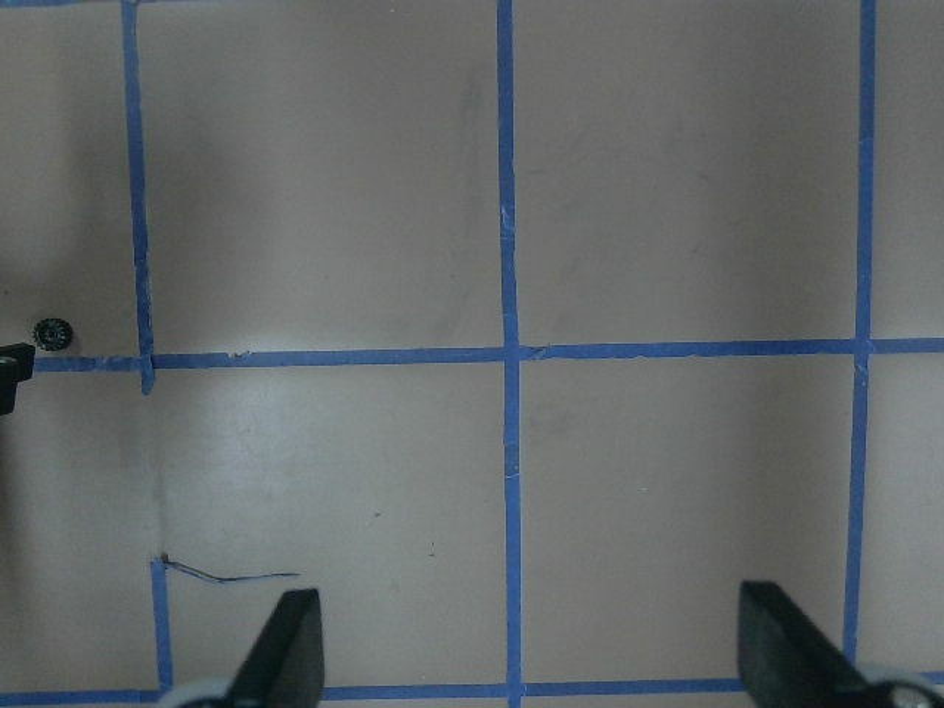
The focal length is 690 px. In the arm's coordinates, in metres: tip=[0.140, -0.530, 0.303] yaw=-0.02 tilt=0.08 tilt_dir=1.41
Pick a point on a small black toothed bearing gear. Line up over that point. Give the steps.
Small black toothed bearing gear: pixel (50, 332)
Going straight down, the gripper lands at: (491, 428)
Offset right in the picture ≈ -0.295 m
Offset up in the picture ≈ 0.072 m
Picture right, in the arm's axes = (cos(yaw), sin(yaw)) = (cos(-0.02), sin(-0.02)) = (1.000, -0.020)
Picture up, in the arm's axes = (-sin(yaw), cos(yaw)) = (0.020, 1.000)
Move = offset right × picture right + offset up × picture up = -0.295 × (1.000, -0.020) + 0.072 × (0.020, 1.000) = (-0.294, 0.078) m
Target = tip + move = (0.140, -0.530) + (-0.294, 0.078) = (-0.154, -0.452) m
Length of the move = √((-0.294)² + 0.078²) = 0.304 m
Lined up to begin with (within 0.02 m)? 0.304 ≥ 0.02, so no
